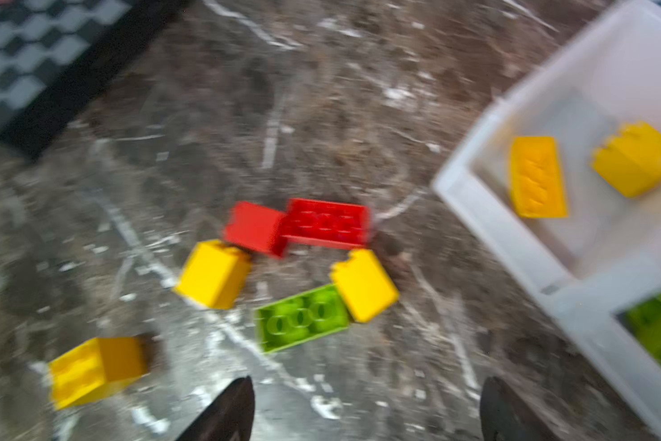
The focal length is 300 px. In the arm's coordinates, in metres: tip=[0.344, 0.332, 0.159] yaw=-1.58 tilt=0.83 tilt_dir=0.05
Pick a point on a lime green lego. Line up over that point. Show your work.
Lime green lego: at (300, 318)
Where the gripper would land: (377, 361)
Offset right in the picture ≈ -0.057 m
Offset up in the picture ≈ 0.028 m
Picture right, in the arm's axes = (cos(yaw), sin(yaw)) = (cos(-1.58), sin(-1.58)) = (-0.009, -1.000)
Picture up, in the arm's axes = (-sin(yaw), cos(yaw)) = (1.000, -0.009)
Move = offset right × picture right + offset up × picture up = -0.057 × (-0.009, -1.000) + 0.028 × (1.000, -0.009) = (0.029, 0.057) m
Target = tip + move = (0.344, 0.332) + (0.029, 0.057) = (0.373, 0.389) m
Distance to move = √(0.029² + 0.057²) = 0.064 m
Lined up already (within 0.02 m)? 0.064 ≥ 0.02, so no
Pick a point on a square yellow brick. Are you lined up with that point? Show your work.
Square yellow brick: at (217, 268)
Where the gripper would land: (377, 361)
Offset right in the picture ≈ -0.120 m
Offset up in the picture ≈ 0.061 m
Picture right, in the arm's axes = (cos(yaw), sin(yaw)) = (cos(-1.58), sin(-1.58)) = (-0.009, -1.000)
Picture up, in the arm's axes = (-sin(yaw), cos(yaw)) = (1.000, -0.009)
Move = offset right × picture right + offset up × picture up = -0.120 × (-0.009, -1.000) + 0.061 × (1.000, -0.009) = (0.062, 0.119) m
Target = tip + move = (0.344, 0.332) + (0.062, 0.119) = (0.406, 0.451) m
Distance to move = √(0.062² + 0.119²) = 0.134 m
Lined up (within 0.02 m)? 0.134 ≥ 0.02, so no
